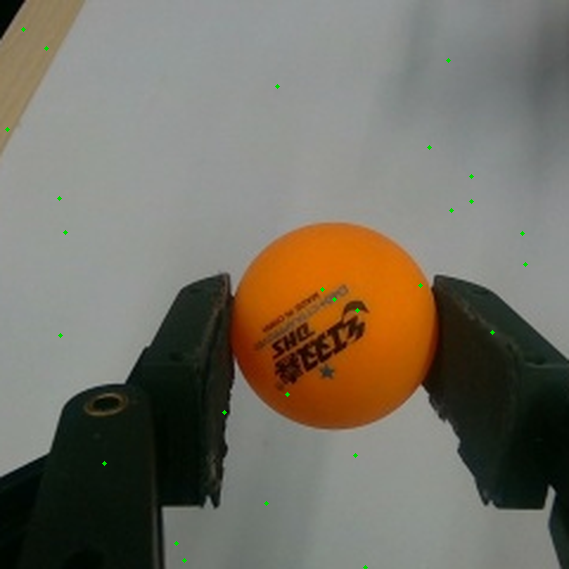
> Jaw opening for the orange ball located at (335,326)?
33 millimetres.
